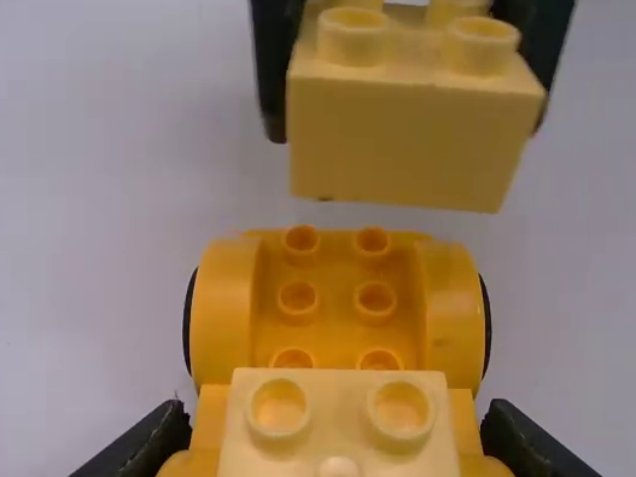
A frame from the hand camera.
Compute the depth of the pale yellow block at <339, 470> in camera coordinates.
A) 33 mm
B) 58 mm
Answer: B
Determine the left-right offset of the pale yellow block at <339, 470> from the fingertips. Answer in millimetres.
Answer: 1 mm right
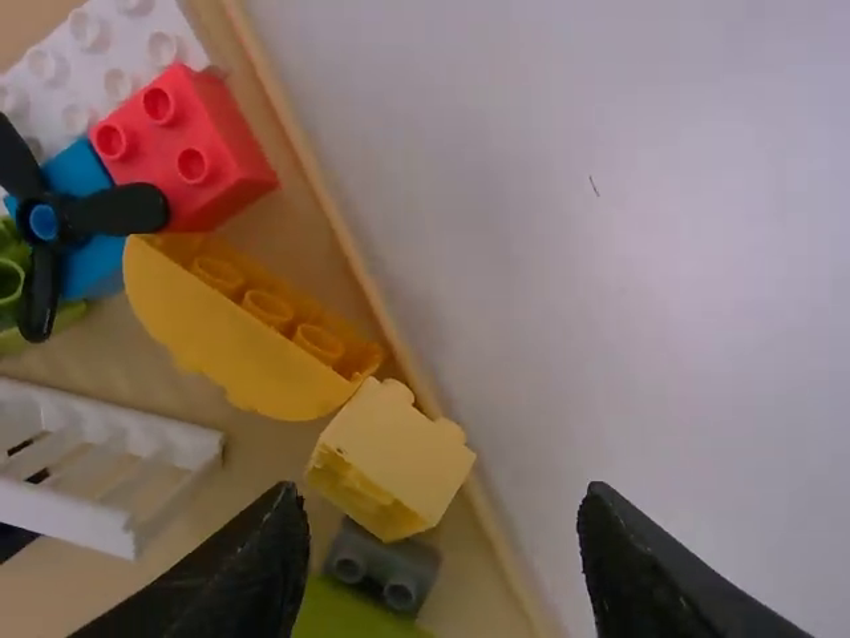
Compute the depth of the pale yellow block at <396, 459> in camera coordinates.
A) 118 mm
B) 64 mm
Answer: A
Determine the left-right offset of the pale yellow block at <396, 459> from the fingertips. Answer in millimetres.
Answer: 10 mm left
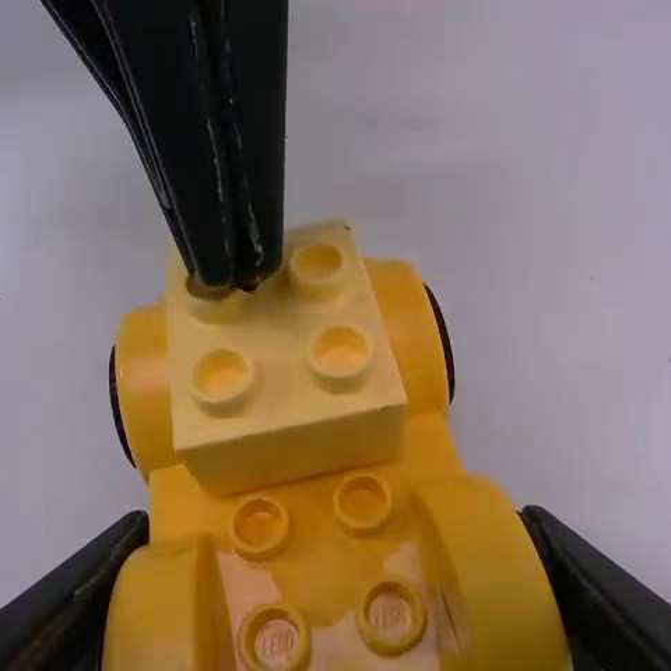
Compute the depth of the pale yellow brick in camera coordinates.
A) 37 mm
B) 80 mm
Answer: B
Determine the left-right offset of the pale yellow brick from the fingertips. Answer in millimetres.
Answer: 9 mm left
